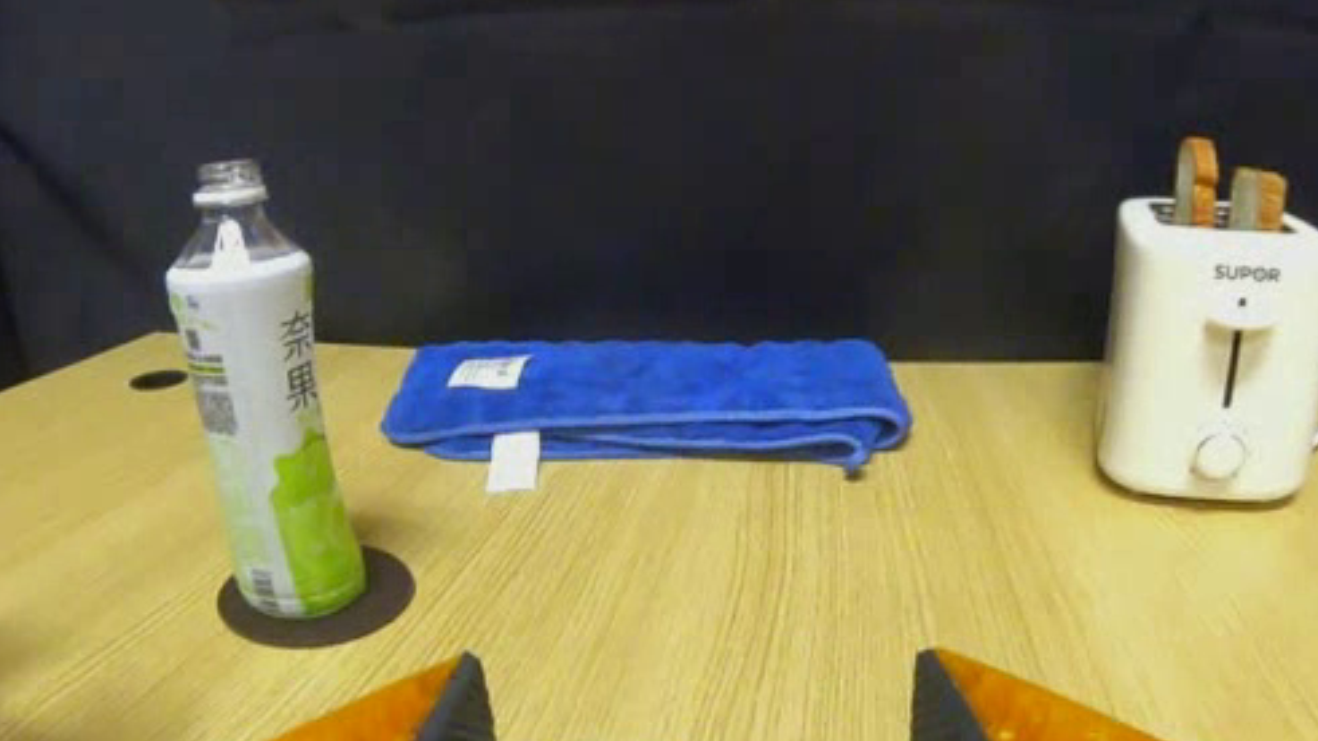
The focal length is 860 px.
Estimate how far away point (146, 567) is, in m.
0.356
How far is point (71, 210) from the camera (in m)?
0.847
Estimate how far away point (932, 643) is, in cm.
31.5
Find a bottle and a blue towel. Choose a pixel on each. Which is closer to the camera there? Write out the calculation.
Bottle: pixel (245, 275), depth ≈ 27.8 cm
Blue towel: pixel (629, 396), depth ≈ 57.4 cm
Depths: 27.8 < 57.4
Answer: bottle
